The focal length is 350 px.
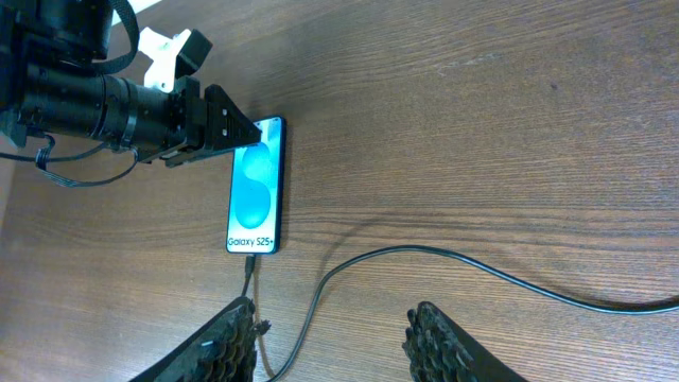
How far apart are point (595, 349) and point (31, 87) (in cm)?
42.6

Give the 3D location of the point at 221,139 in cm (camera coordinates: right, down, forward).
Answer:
(-11.3, -4.9, 33.7)

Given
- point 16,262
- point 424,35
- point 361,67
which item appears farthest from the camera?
point 16,262

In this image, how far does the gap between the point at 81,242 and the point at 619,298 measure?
710 millimetres

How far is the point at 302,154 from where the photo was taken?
0.387m

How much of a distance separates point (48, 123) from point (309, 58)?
263mm

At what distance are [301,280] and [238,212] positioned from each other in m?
0.115

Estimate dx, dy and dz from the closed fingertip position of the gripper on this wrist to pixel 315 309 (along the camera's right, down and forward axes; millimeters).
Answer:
(-20, 84, 248)

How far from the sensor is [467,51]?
31.9cm

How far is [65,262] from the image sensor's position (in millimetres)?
586

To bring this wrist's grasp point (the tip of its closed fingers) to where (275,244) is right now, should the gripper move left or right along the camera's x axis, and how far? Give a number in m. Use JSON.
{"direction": "left", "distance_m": 0.065}

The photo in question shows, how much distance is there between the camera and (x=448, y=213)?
29.9 centimetres

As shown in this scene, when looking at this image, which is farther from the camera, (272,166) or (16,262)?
(16,262)

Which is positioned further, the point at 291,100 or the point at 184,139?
the point at 291,100

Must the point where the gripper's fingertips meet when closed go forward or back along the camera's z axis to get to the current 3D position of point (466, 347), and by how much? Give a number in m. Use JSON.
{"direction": "back", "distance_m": 0.028}

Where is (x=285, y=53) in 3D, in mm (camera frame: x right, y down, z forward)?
(-63, -170, 429)

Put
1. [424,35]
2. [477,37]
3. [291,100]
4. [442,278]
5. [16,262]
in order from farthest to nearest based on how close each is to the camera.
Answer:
[16,262], [291,100], [424,35], [477,37], [442,278]

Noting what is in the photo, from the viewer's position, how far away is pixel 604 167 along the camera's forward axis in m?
0.252

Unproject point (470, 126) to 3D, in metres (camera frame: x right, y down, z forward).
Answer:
(0.119, -0.056, 0.304)

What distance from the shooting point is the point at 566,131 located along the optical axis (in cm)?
26.8

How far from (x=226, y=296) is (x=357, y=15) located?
1.169 feet

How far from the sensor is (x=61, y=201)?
63.2 cm

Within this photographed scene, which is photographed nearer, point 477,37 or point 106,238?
point 477,37

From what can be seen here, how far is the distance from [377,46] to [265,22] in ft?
0.589

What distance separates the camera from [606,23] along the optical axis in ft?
0.882

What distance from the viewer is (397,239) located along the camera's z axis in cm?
31.6

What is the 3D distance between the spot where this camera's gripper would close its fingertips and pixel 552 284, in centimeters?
22.9
